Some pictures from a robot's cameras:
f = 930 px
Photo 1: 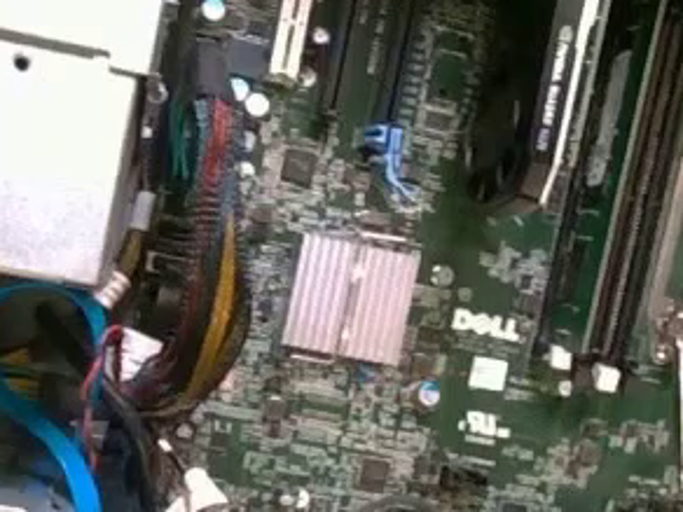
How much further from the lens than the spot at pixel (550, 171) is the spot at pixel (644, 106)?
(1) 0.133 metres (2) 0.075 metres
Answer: (2) 0.075 metres
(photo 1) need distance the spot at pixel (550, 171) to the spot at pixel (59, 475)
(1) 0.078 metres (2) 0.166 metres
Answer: (2) 0.166 metres
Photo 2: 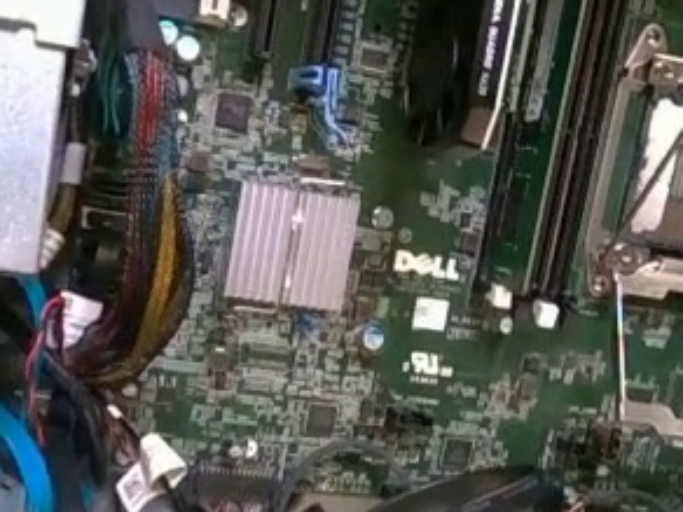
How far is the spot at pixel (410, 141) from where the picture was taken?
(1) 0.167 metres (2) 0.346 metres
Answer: (2) 0.346 metres
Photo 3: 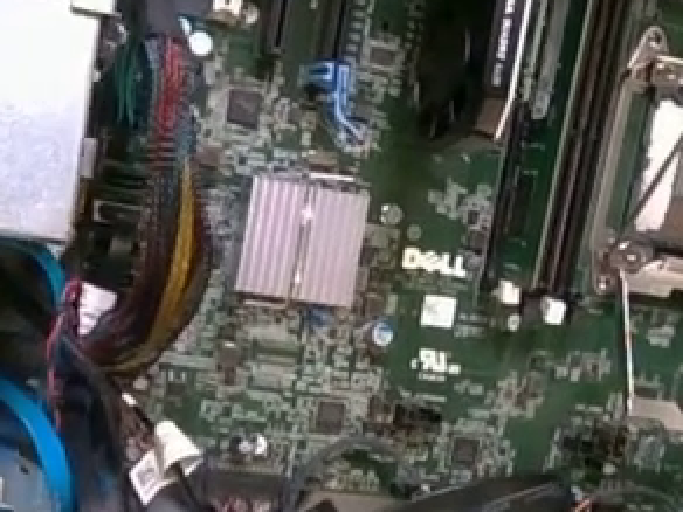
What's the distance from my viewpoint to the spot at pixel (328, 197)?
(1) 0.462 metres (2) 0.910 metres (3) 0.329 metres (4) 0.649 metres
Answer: (3) 0.329 metres
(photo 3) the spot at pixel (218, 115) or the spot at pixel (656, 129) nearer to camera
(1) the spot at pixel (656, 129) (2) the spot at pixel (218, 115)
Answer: (2) the spot at pixel (218, 115)
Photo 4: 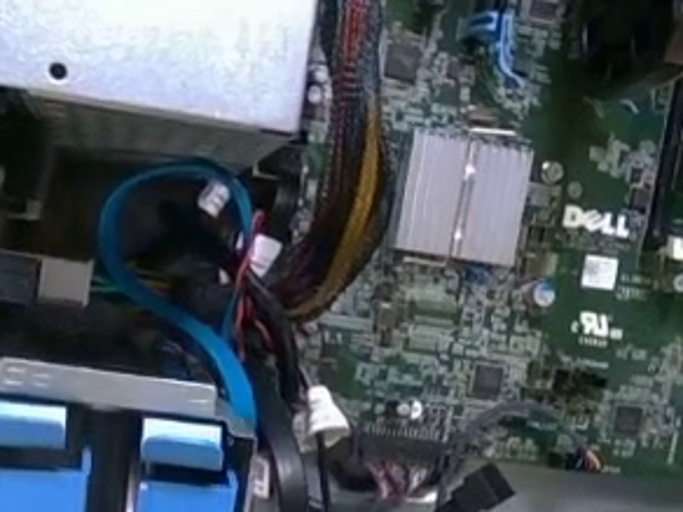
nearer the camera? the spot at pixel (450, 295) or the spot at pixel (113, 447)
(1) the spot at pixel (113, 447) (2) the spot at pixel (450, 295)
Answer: (1) the spot at pixel (113, 447)
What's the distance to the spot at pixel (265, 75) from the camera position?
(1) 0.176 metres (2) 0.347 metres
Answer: (1) 0.176 metres
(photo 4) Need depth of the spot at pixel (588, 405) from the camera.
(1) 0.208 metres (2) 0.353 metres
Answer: (2) 0.353 metres
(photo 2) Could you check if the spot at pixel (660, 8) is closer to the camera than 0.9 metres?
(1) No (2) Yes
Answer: (2) Yes
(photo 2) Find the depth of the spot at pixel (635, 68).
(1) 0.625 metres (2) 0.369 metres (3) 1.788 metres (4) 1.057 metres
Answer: (2) 0.369 metres
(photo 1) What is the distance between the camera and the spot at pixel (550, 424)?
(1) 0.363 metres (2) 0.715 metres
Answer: (1) 0.363 metres
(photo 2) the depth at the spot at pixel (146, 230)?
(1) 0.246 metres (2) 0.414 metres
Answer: (1) 0.246 metres
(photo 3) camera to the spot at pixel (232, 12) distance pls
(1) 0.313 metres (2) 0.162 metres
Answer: (1) 0.313 metres
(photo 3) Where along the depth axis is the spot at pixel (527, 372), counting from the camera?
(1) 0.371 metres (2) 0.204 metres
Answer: (1) 0.371 metres
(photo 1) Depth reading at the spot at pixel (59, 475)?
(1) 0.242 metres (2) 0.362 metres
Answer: (1) 0.242 metres
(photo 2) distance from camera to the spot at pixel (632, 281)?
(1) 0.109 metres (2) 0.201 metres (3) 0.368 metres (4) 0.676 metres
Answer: (3) 0.368 metres
